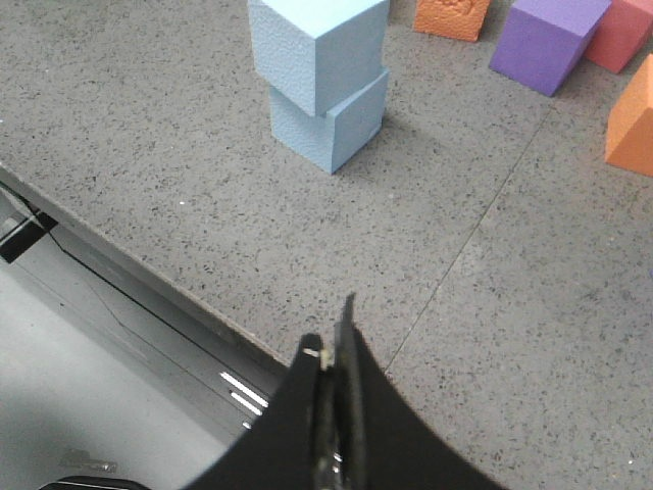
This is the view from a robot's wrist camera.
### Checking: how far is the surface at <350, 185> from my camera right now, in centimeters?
It's roughly 36.5cm from the lens.

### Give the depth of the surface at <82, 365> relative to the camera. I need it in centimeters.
115.1cm, roughly.

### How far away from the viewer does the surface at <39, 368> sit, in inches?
It's roughly 45.1in from the lens.

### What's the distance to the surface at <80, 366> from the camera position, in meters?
About 1.149m from the camera.

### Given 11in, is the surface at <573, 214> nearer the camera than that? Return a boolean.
false

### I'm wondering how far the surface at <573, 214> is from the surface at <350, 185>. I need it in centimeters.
approx 15.9cm

